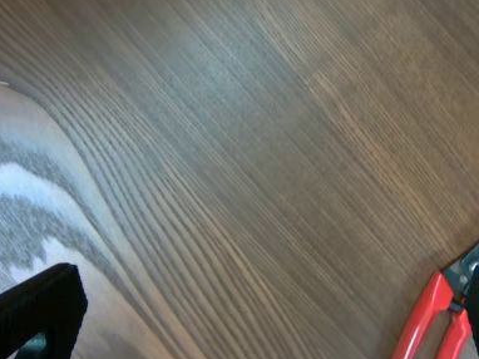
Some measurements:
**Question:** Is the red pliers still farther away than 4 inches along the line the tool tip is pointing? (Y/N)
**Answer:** Y

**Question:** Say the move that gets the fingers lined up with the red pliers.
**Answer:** right by 4.9 inches and down by 6.7 inches

